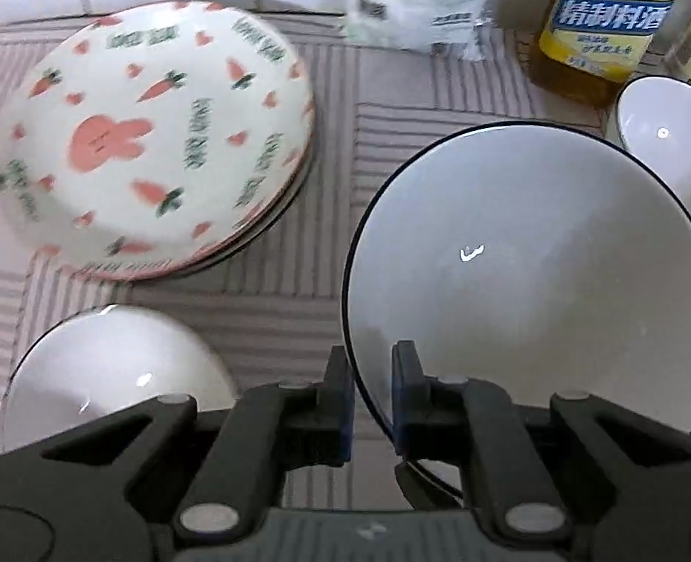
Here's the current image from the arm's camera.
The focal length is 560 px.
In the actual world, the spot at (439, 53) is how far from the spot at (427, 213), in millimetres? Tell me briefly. The Euclidean distance from the spot at (439, 53) to the spot at (427, 213) measures 268 mm.
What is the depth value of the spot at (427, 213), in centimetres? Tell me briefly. Measured from the camera, the spot at (427, 213) is 17 cm away.
